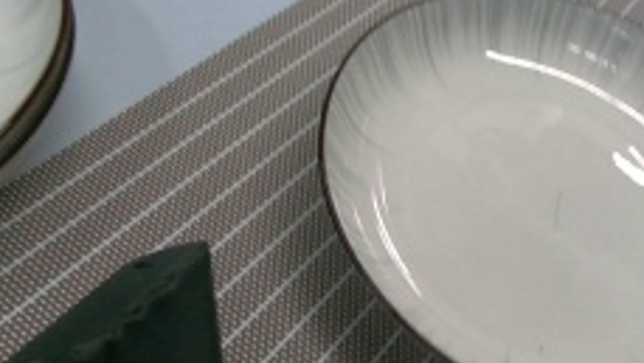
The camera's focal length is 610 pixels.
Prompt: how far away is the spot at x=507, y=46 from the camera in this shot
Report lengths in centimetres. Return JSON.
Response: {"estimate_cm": 25.7}

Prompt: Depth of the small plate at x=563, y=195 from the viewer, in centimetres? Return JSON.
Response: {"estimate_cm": 22.3}

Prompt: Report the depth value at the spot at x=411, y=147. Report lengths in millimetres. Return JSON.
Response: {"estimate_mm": 230}

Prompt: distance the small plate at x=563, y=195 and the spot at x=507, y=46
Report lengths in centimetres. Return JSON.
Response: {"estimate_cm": 7.3}

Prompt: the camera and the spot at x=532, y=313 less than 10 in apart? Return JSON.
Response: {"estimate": true}

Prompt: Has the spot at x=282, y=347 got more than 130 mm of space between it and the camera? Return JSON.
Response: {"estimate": true}

